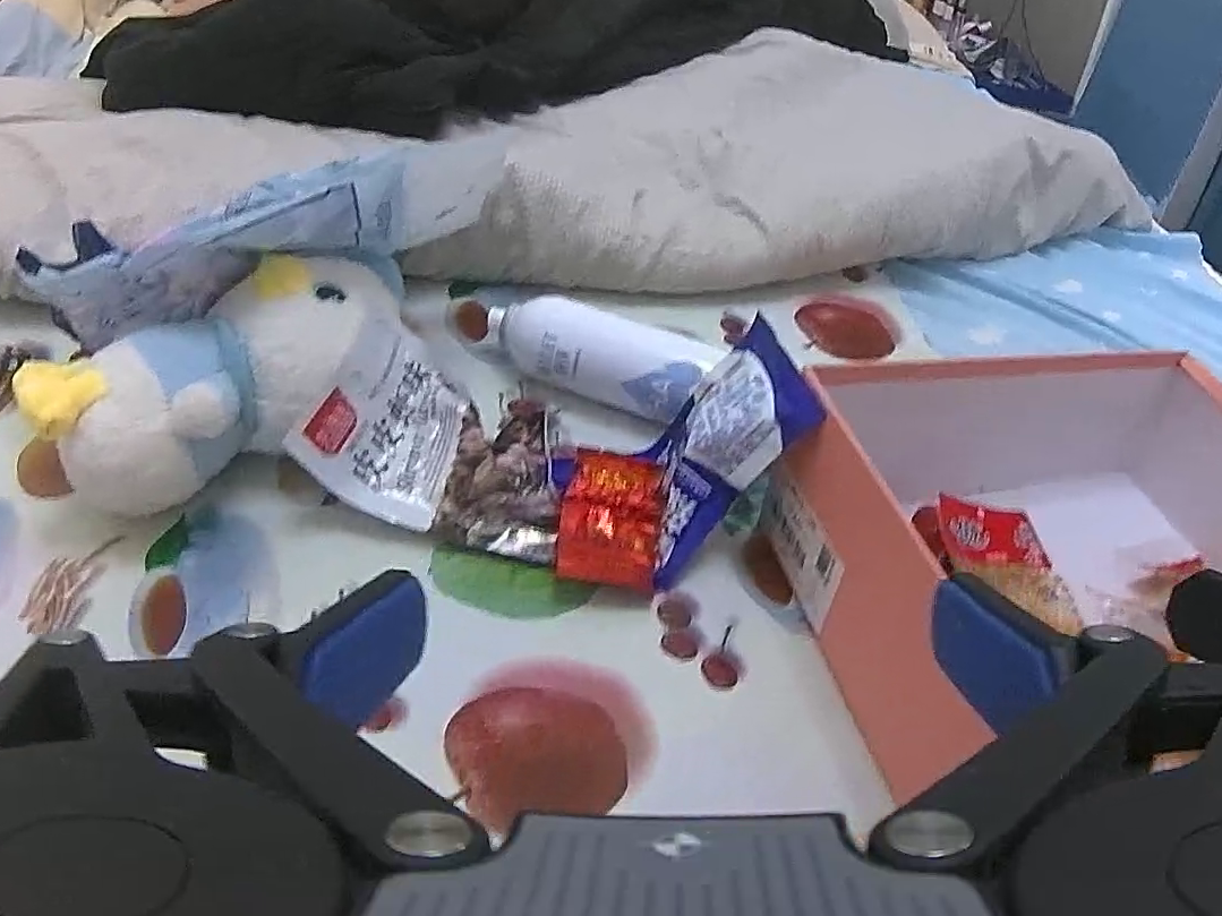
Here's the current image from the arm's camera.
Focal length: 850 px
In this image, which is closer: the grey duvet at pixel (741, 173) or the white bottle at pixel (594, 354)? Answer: the white bottle
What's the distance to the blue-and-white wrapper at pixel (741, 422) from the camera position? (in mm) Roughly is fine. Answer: 449 millimetres
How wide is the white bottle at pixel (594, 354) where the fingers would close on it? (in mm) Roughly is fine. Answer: 55 millimetres
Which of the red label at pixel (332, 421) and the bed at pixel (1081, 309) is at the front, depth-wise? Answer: the red label
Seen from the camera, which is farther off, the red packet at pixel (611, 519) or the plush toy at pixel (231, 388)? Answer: the red packet
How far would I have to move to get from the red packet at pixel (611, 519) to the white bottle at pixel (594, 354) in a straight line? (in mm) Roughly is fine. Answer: 117 millimetres
